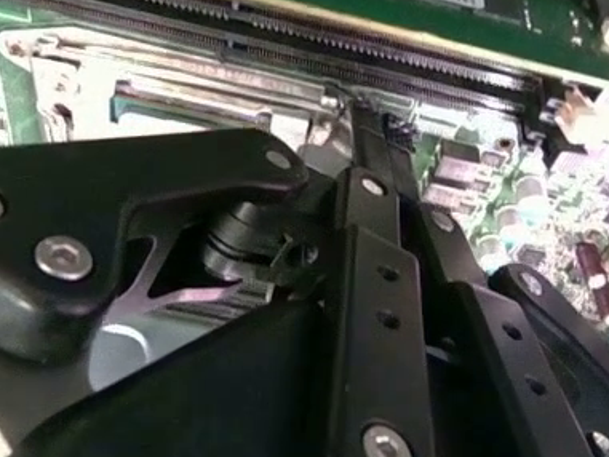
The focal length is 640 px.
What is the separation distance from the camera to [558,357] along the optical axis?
106mm

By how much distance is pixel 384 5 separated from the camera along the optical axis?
106 millimetres

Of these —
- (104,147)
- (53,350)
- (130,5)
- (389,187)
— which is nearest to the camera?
(53,350)

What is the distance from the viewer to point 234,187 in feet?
0.329

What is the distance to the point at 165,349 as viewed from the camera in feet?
0.793

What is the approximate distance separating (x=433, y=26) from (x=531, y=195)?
75 mm

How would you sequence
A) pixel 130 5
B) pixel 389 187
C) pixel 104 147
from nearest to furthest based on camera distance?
pixel 104 147
pixel 389 187
pixel 130 5

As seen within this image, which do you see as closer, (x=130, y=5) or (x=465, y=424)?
(x=465, y=424)

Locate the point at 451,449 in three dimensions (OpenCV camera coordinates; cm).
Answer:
(1.8, 2.6, 7.7)

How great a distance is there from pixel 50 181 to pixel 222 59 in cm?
7.7

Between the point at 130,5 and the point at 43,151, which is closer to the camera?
the point at 43,151

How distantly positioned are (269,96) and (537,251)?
0.096 m

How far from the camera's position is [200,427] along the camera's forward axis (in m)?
0.066

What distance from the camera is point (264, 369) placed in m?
0.076

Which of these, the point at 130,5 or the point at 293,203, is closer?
the point at 293,203

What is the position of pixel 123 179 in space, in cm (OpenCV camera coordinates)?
(-2.5, -0.7, 8.9)

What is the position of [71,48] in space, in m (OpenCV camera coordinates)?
(-0.057, -0.044, 0.152)

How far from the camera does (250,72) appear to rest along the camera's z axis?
0.152 m

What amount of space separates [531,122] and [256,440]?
0.344ft

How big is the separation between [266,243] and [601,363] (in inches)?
2.27

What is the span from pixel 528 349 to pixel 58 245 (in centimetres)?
6.3

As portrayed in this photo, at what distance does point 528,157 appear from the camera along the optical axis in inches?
6.48

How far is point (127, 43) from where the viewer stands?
14.9 cm
